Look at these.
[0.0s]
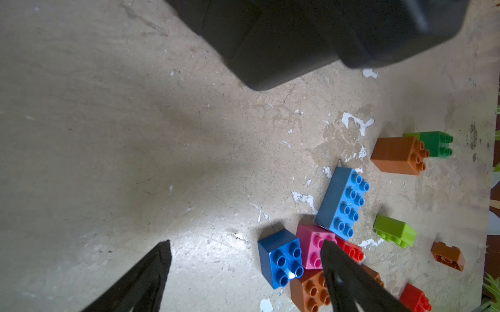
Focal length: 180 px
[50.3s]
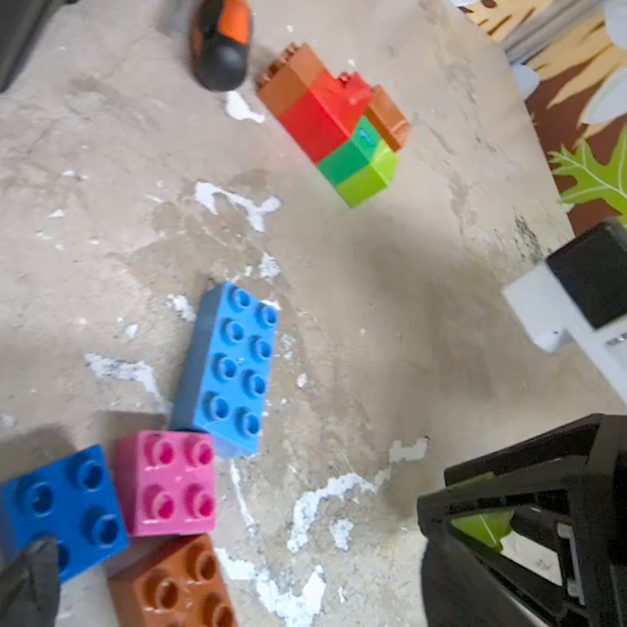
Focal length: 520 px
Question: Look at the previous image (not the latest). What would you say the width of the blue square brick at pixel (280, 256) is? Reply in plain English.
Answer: My estimate is 0.035 m.

